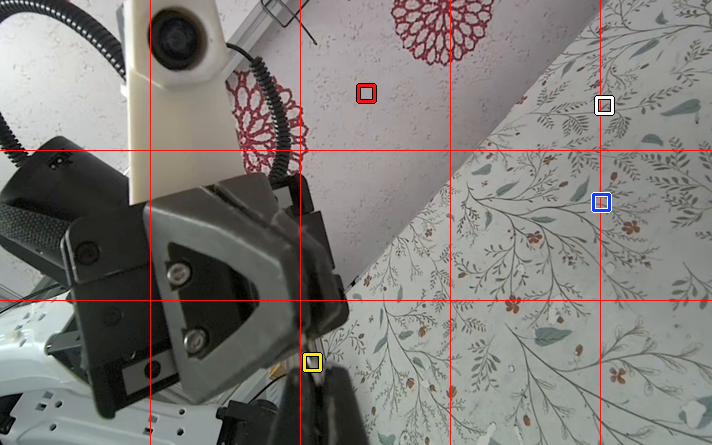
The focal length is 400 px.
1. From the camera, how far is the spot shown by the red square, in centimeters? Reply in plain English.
Approximately 62.7 centimetres.
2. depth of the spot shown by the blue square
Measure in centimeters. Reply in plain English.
That's 42.7 centimetres.
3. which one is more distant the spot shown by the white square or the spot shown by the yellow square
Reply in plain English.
The spot shown by the white square is more distant.
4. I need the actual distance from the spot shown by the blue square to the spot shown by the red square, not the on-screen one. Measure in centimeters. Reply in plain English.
Approximately 35.3 centimetres.
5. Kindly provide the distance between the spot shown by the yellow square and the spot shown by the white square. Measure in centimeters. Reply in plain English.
Close to 52.7 centimetres.
